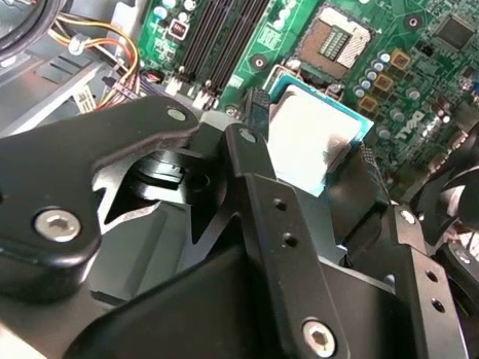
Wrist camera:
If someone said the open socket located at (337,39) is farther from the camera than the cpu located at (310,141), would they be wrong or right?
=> right
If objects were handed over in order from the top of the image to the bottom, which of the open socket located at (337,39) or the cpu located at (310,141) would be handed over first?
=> the open socket
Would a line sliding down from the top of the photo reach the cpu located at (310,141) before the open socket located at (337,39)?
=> no
